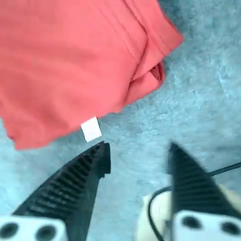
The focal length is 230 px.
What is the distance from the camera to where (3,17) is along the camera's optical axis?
0.657 feet

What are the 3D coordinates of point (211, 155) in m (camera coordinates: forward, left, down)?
(0.205, -0.082, 0.031)

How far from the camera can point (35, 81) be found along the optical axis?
20.3cm

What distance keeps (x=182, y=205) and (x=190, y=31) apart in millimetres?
142

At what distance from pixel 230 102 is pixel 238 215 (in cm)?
12.9

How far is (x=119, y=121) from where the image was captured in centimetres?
21.4

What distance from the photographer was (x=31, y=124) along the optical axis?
0.209 m

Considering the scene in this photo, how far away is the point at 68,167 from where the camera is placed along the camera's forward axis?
109 mm

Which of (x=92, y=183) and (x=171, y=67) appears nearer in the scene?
(x=92, y=183)

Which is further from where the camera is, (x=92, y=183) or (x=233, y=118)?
(x=233, y=118)

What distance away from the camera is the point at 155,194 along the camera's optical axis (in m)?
0.230

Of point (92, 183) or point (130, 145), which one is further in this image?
point (130, 145)

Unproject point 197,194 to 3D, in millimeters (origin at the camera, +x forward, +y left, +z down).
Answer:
(90, -30, 29)

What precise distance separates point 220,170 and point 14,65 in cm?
20.7

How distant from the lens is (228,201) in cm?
8.5

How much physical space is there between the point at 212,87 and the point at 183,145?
0.188 feet

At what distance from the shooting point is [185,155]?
0.116 metres
